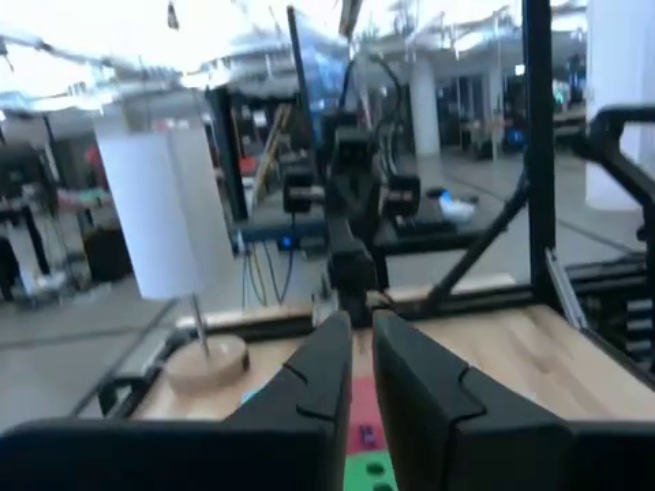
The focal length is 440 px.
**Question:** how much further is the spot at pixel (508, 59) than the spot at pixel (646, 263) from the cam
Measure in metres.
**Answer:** 4.04m.

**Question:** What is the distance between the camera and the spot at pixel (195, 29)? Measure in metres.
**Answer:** 4.52m.

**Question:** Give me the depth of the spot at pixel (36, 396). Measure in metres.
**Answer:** 2.59m.

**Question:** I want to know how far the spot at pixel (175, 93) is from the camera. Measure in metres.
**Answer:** 4.69m.

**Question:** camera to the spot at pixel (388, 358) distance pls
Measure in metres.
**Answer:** 0.09m.

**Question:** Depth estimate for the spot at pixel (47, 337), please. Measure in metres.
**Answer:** 3.44m.

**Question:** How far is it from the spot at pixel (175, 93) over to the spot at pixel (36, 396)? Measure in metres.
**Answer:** 3.29m.

